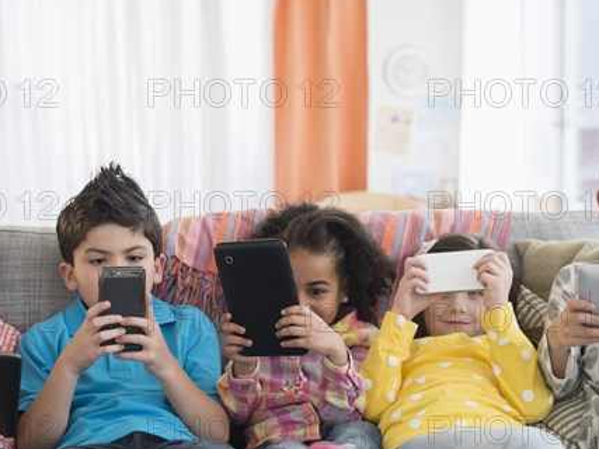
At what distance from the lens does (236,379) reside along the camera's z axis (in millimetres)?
1697

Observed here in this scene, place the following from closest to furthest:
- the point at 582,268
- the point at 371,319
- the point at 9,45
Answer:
the point at 582,268, the point at 371,319, the point at 9,45

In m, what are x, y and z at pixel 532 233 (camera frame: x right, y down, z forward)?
(0.52, 0.02, 2.10)

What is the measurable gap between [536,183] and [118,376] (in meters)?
2.85

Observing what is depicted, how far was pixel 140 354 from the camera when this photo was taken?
160 cm

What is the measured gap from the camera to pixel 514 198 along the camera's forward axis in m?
4.18

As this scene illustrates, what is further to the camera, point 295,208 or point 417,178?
point 417,178

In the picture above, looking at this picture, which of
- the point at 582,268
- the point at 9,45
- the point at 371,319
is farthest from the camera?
the point at 9,45

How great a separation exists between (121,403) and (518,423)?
736 mm

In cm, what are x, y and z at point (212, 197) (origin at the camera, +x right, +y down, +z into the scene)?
(-40, -12, 425)

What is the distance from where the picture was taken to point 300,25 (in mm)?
4270

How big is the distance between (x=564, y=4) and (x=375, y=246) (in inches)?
101

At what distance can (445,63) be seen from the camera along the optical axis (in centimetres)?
436

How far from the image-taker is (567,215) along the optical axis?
216 cm

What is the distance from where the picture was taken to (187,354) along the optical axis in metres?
1.83

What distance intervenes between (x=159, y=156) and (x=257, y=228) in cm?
227

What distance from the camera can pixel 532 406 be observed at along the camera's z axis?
1744mm

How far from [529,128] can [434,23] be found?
67 centimetres

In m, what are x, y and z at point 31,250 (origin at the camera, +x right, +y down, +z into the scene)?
(-0.57, 0.05, 1.96)

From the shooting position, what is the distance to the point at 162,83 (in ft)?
13.7

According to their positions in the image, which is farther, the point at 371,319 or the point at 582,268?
the point at 371,319

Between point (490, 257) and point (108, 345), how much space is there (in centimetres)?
73
